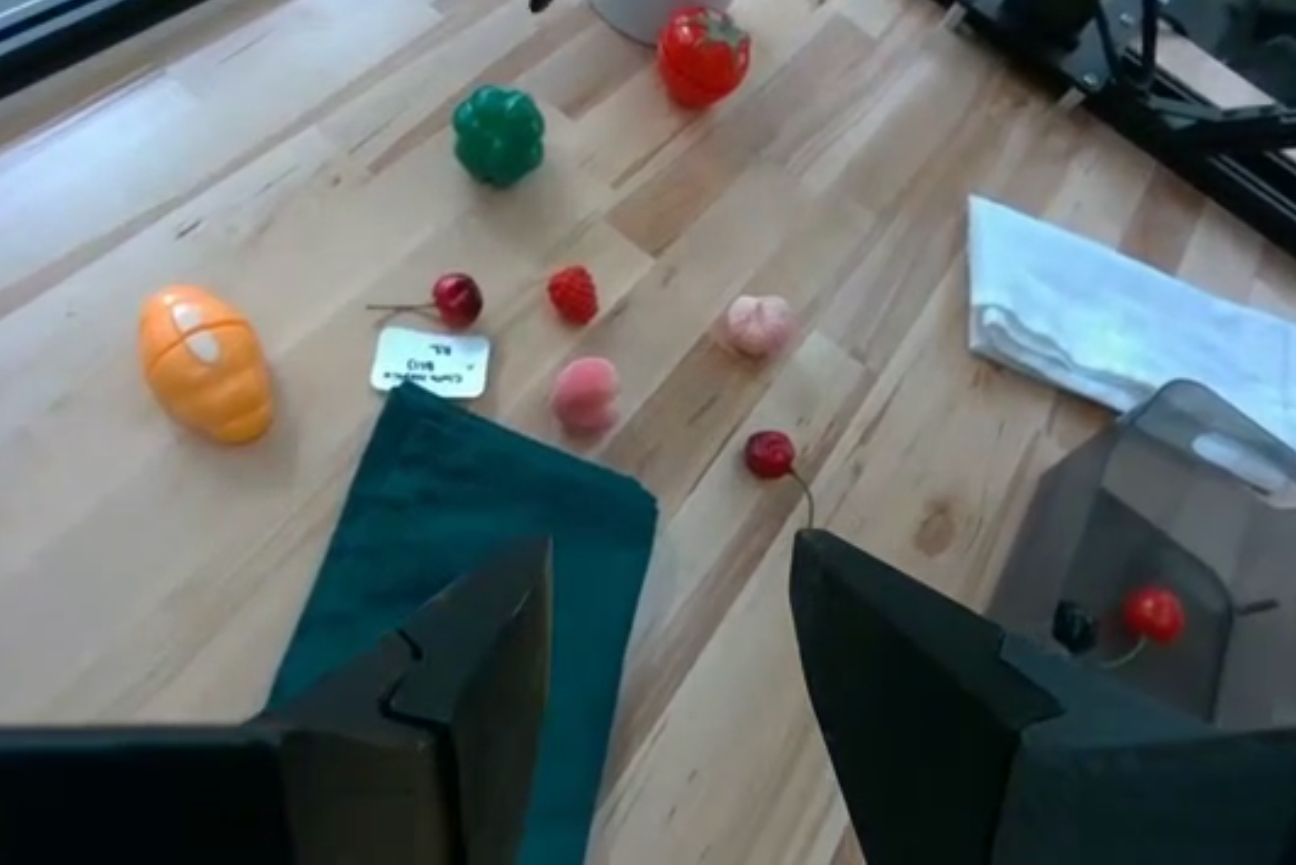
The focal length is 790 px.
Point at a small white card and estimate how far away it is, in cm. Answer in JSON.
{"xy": [439, 361], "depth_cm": 36.1}
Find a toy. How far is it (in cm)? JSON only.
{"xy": [200, 352], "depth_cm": 30.3}
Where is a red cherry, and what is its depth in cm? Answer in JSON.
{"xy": [1153, 607], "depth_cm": 39.5}
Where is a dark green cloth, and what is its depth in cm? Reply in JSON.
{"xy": [459, 488], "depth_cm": 32.5}
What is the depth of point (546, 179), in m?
0.43
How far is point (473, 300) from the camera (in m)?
0.36
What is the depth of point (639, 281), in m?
0.41
